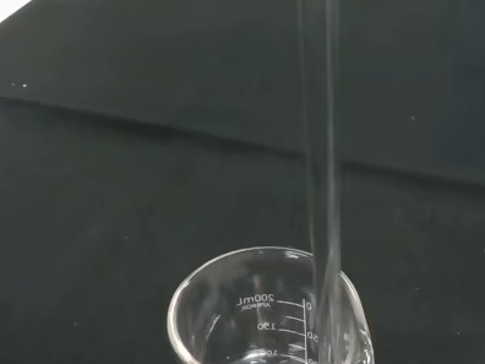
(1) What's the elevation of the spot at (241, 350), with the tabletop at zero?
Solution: Its height is 5.2 cm.
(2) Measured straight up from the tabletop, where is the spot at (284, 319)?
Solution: It's 6.7 cm up.
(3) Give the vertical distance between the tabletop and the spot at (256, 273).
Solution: Its height is 9.0 cm.
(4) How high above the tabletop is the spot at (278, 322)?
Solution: It's 6.4 cm up.
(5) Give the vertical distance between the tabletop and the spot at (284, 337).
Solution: It's 5.7 cm up.
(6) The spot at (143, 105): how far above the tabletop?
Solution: It's 0.0 cm up.
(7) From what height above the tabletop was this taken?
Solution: It's 28.8 cm up.
